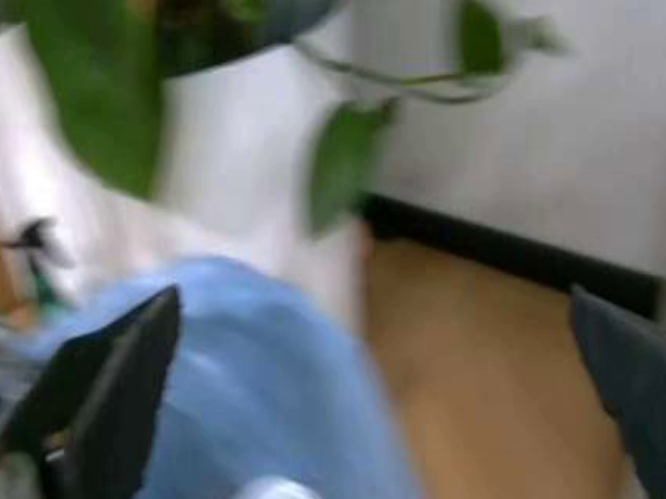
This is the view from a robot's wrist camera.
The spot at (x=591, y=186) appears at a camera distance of 790 millimetres.
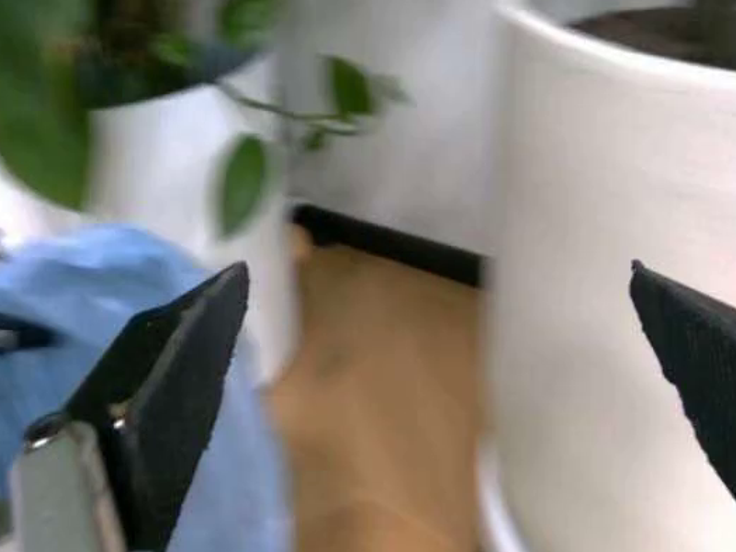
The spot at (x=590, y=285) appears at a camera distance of 287 millimetres.
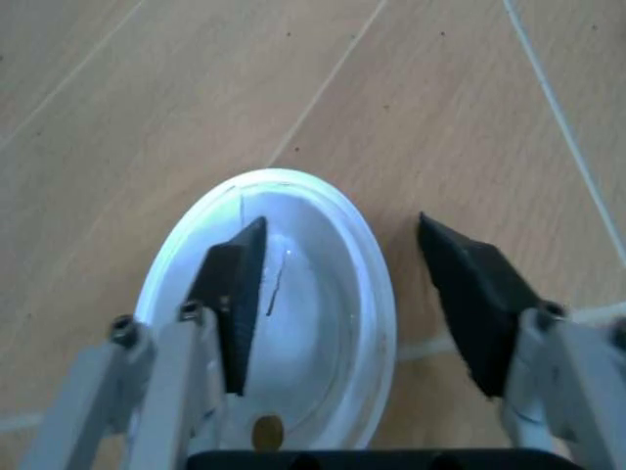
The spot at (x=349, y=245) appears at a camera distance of 133 millimetres.
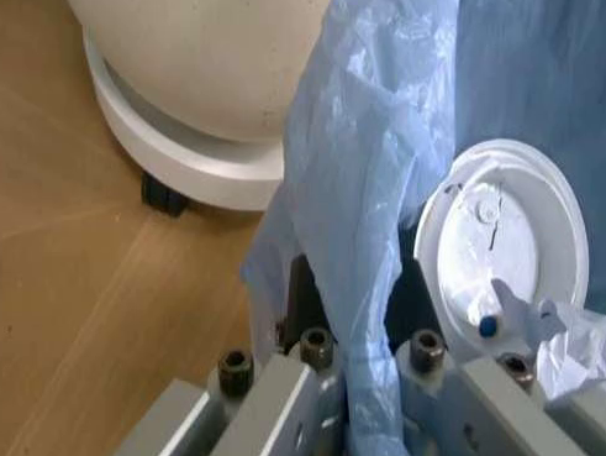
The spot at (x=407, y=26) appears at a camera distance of 109 millimetres.
